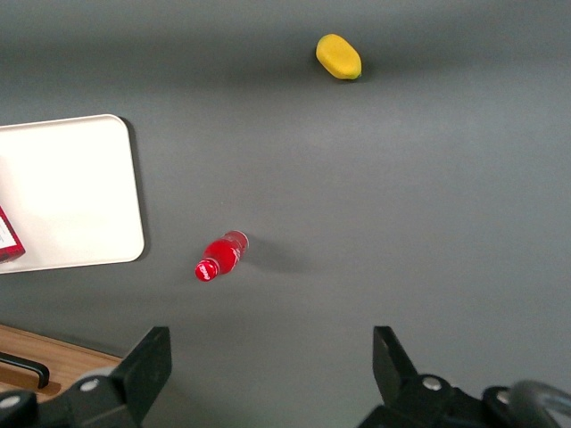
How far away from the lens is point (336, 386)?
0.650 m

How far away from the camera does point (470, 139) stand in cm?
57.9

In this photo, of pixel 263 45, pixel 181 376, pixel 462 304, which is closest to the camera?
pixel 263 45

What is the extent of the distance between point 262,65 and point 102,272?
0.460 m

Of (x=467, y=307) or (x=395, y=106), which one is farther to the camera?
(x=467, y=307)

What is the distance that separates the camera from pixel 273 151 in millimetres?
598

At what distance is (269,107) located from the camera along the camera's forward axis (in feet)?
1.933

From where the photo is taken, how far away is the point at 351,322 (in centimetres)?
63.1

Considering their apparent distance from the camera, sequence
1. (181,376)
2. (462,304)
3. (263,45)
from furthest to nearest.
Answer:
(181,376) → (462,304) → (263,45)

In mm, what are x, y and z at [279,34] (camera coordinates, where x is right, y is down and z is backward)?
(-18, -286, -572)

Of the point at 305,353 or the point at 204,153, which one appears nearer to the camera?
the point at 204,153

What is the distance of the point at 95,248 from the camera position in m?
0.633

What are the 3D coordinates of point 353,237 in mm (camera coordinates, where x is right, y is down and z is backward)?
(108, 45, -610)

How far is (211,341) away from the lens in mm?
648

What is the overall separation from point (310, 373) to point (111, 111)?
57.7 centimetres

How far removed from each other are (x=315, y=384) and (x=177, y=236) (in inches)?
14.51

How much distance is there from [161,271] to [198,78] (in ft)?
1.115

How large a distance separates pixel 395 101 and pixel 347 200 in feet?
0.586

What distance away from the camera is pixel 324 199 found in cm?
60.4

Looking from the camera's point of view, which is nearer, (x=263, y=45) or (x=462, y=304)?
(x=263, y=45)

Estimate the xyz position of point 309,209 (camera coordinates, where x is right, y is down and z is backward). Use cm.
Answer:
(3.1, -0.2, -60.7)

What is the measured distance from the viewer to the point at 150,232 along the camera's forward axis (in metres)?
0.625

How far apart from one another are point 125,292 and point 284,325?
0.293 meters
